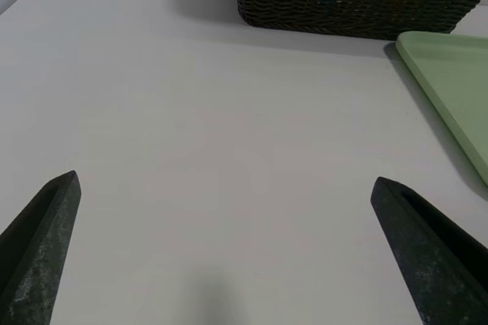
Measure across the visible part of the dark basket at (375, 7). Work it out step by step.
True span ≈ 23.8 cm
Edge pixels: (238, 7), (473, 7)
Span in pixels = 473 − 238 = 235 px
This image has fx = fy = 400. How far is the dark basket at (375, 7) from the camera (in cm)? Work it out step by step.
Distance = focal length × true span ÷ span in pixels = 400 × 23.8 ÷ 235 = 40.5 cm
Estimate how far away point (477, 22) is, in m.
0.506
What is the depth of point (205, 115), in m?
0.311
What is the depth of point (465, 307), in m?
0.079
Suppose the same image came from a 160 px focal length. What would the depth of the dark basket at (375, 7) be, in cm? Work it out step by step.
Distance = focal length × true span ÷ span in pixels = 160 × 23.8 ÷ 235 = 16.2 cm
